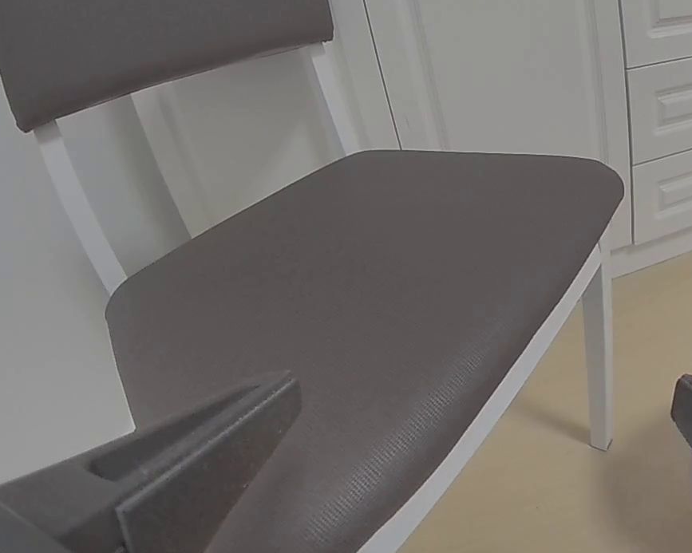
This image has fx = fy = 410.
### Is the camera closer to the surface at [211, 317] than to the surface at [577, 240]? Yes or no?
No

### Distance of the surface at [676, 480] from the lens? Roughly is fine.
The camera is 420 mm from the surface at [676, 480].

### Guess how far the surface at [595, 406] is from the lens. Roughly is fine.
Maybe 464 mm.

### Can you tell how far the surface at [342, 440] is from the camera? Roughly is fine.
Roughly 186 mm from the viewpoint.

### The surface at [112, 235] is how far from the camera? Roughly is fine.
That's 838 mm.

